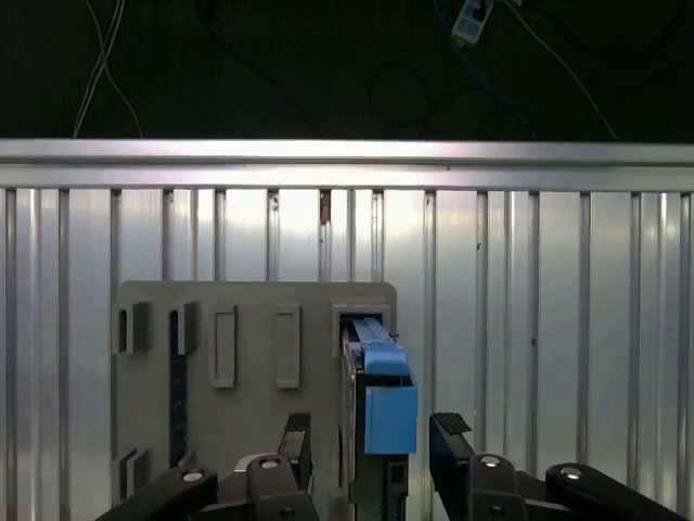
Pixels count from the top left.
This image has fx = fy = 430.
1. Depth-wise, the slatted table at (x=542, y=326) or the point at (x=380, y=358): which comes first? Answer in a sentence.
The closer one is the point at (x=380, y=358).
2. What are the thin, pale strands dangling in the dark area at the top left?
They look like thin wires or cables.
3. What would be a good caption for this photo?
A robot gripper reaches toward a plate with slots on a metal work surface.
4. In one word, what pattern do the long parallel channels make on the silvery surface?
Stripes
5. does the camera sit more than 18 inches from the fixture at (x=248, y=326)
no
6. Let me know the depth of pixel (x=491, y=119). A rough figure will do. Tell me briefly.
Depth: 46 inches.
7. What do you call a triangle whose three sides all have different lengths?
It is called a scalene triangle.
